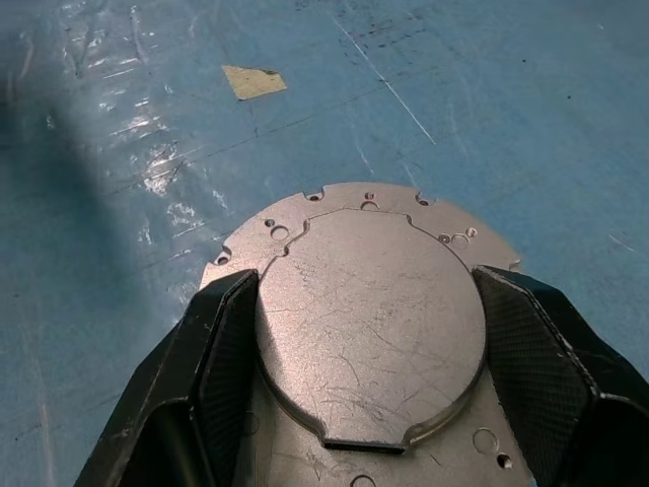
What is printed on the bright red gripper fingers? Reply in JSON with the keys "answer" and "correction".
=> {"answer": null, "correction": "The gripper fingers are black, not bright red, and no printing is visible on them."}
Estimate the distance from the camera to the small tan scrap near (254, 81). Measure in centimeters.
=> 19.7 cm
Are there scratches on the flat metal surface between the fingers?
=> Yes, there are.
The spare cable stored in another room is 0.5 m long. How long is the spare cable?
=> 0.5 m
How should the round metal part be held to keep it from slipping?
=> Grip it firmly by opposite sides.
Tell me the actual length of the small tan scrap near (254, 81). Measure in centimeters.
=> 2.9 cm
